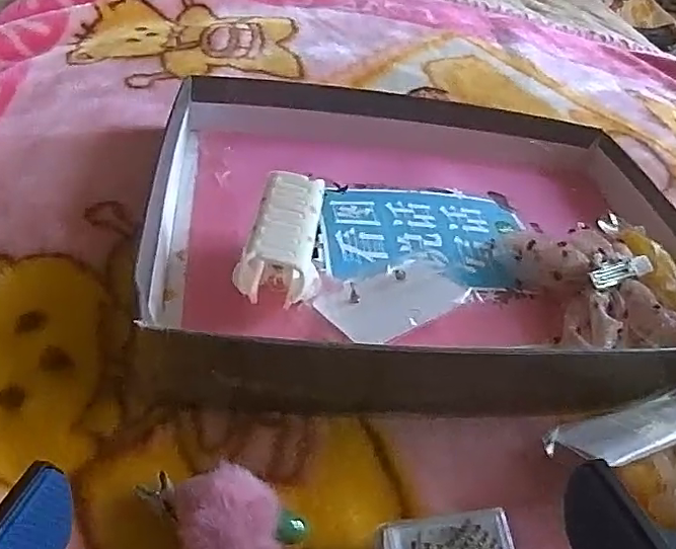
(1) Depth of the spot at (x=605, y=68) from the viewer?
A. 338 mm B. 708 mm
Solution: B
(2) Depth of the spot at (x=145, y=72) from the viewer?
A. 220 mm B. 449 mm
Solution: B
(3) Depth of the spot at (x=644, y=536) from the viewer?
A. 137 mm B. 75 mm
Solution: B
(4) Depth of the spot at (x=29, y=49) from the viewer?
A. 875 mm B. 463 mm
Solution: B
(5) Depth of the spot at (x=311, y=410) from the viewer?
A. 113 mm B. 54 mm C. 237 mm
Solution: C
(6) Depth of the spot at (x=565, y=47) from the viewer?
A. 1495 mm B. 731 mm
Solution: B
